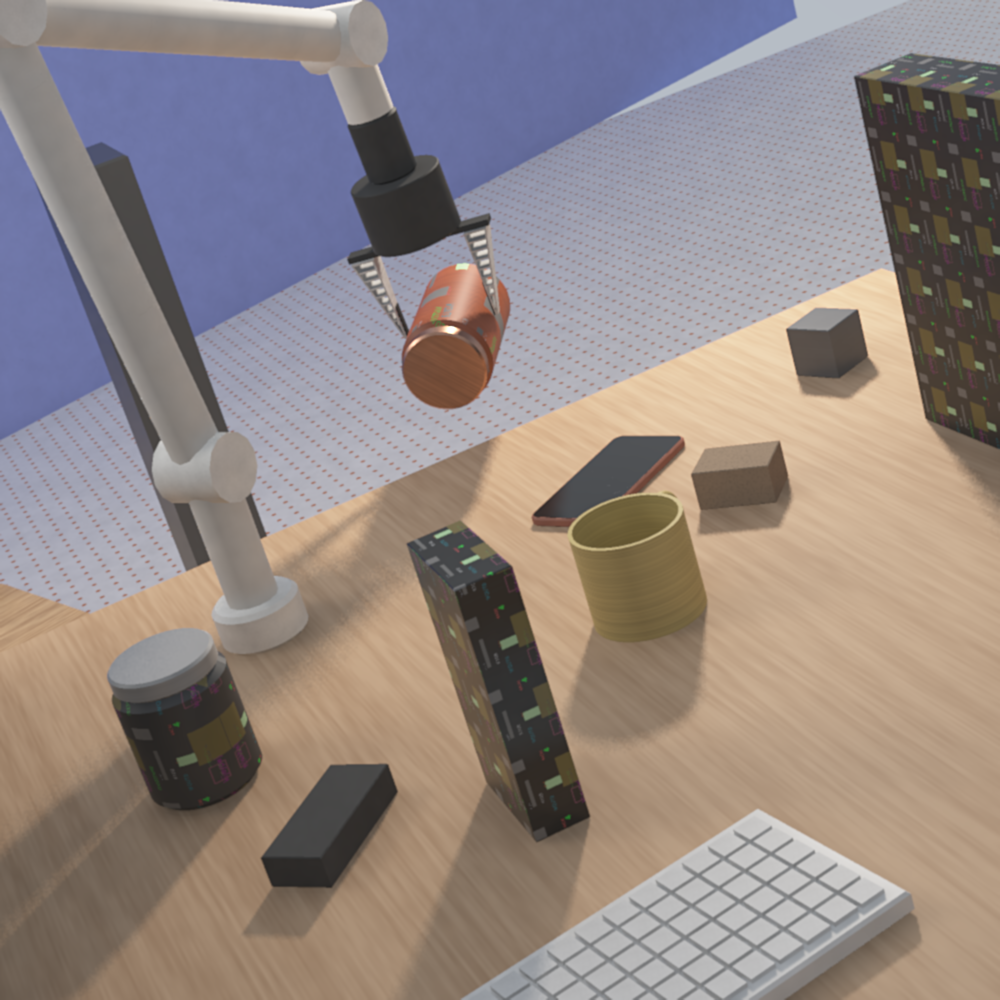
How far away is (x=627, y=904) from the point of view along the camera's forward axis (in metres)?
1.101

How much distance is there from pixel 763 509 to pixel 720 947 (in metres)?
0.549

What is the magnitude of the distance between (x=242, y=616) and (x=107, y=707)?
0.418 feet

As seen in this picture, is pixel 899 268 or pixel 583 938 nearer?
pixel 583 938

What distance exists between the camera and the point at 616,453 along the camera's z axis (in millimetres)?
1692

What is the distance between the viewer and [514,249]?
545.5 cm

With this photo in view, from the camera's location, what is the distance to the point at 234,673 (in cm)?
153.6

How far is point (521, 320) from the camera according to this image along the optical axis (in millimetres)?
4899

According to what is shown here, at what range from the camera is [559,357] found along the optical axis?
4587mm

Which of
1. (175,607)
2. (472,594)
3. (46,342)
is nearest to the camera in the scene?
(472,594)

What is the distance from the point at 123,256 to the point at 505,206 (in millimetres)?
4510

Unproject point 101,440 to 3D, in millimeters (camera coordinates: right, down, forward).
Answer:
(-999, -149, 4970)

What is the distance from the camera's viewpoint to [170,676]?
132.1cm

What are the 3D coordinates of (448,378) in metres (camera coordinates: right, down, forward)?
(-0.045, -0.107, 1.740)

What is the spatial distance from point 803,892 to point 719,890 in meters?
0.050

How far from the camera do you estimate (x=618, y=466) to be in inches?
65.59

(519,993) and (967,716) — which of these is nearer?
(519,993)

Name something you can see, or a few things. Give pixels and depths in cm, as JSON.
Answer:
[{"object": "box", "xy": [740, 475], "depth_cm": 153.8}, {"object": "cube", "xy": [827, 342], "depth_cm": 171.2}]
